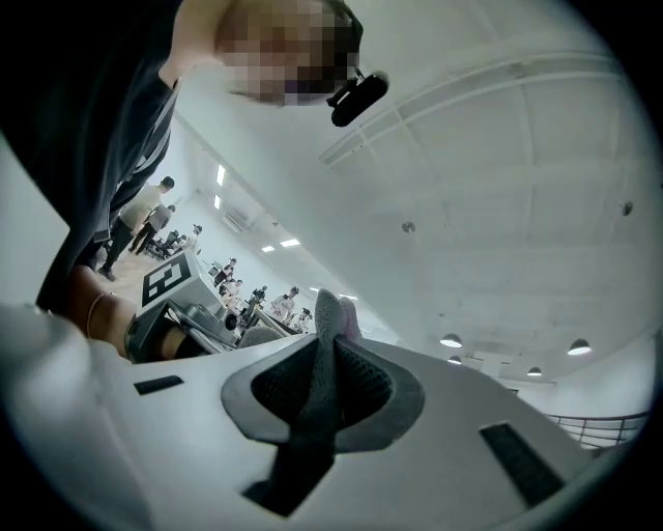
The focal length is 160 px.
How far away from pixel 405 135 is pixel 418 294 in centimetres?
403.0

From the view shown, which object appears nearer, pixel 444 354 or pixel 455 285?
pixel 455 285

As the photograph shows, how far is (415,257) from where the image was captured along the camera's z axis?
11.088ft

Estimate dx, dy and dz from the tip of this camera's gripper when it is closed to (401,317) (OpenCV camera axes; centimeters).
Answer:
(209.3, 159.8, 394.2)

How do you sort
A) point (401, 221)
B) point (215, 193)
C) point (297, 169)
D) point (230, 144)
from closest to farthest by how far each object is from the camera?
point (230, 144)
point (297, 169)
point (401, 221)
point (215, 193)

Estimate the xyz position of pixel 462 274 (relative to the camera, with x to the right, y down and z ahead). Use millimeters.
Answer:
(3090, 339, 2937)

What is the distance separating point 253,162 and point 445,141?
2.58 metres

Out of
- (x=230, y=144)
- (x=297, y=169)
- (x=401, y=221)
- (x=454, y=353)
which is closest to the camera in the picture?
(x=230, y=144)

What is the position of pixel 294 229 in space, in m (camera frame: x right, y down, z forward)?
(-0.487, -0.441, 2.268)

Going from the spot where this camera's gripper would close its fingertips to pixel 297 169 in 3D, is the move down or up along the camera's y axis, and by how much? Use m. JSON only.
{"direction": "up", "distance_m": 1.438}

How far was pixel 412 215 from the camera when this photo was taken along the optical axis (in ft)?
8.65

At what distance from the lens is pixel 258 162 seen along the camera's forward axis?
73.42 inches

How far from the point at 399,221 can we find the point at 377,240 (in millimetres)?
595

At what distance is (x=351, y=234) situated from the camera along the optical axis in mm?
2861

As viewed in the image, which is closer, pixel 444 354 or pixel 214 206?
pixel 444 354

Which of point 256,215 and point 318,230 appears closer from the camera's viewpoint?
point 318,230

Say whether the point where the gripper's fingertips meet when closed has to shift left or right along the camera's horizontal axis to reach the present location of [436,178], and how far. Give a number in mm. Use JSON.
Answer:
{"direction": "right", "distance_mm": 1647}

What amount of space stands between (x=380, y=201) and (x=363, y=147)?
3.615ft

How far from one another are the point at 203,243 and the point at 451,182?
296.44 inches

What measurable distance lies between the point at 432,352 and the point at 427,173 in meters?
6.45

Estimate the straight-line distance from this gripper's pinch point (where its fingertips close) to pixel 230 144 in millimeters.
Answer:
2522

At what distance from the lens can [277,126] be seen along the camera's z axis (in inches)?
76.06

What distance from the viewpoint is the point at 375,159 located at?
2140 millimetres

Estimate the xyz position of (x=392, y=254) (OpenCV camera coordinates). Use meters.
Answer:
(1.510, -0.116, 3.518)

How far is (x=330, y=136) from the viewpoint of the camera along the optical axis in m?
1.95

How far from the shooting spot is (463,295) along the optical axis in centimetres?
328.6

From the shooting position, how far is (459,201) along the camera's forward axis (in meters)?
1.97
